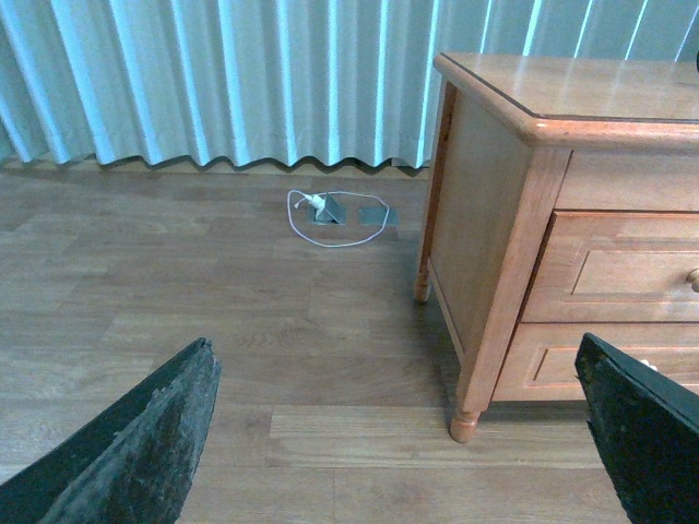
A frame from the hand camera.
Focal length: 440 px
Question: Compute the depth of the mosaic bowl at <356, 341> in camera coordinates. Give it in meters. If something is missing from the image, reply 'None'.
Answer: None

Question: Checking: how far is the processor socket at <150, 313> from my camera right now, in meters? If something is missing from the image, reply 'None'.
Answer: None

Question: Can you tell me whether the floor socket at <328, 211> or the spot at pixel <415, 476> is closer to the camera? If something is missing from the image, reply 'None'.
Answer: spot at pixel <415, 476>

